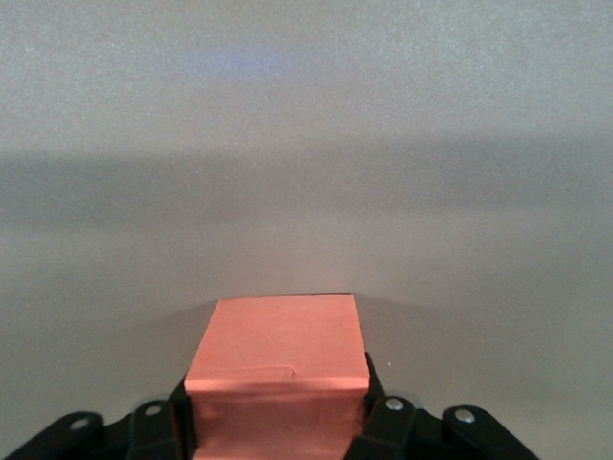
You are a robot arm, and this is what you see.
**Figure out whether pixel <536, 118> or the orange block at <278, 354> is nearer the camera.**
orange block at <278, 354>

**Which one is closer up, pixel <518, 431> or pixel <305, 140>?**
pixel <305, 140>

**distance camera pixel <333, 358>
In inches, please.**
4.9

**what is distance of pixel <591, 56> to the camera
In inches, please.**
5.8

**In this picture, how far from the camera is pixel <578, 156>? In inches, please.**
6.2

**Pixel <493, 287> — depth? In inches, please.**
6.9

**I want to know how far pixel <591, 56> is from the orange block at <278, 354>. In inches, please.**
6.6

